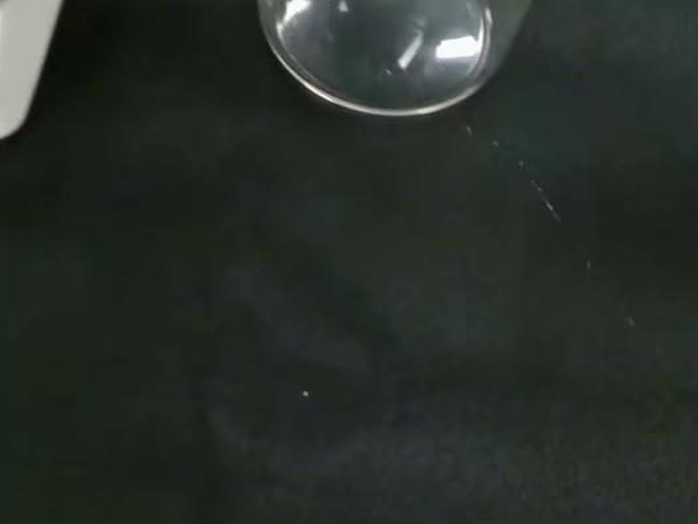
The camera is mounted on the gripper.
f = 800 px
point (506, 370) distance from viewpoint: 167 millimetres
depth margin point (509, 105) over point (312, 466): 39 millimetres
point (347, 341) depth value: 166 millimetres
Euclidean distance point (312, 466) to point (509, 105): 97 millimetres
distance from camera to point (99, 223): 170 millimetres
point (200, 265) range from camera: 169 millimetres
